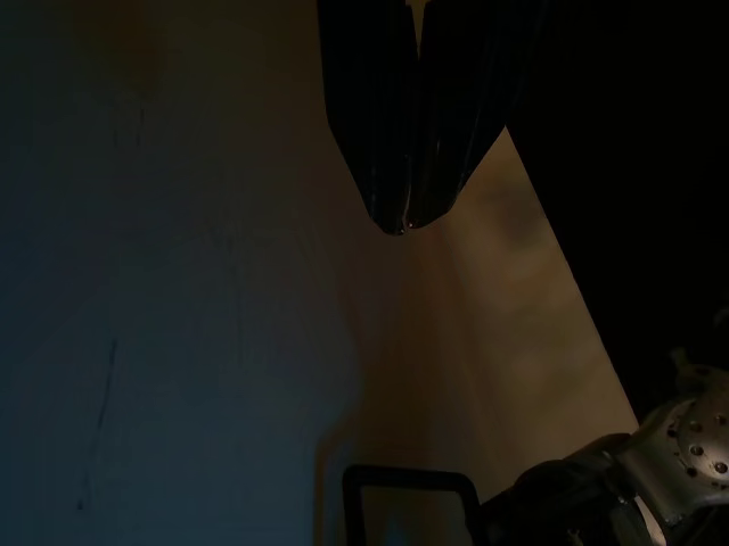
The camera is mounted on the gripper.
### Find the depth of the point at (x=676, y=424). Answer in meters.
Close to 0.248 meters.

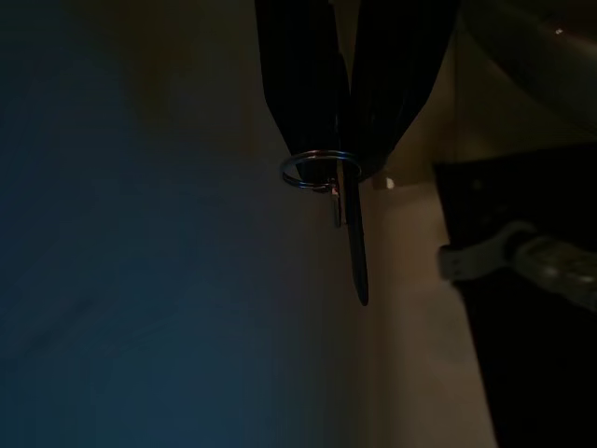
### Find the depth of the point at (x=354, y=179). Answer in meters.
Close to 0.088 meters.

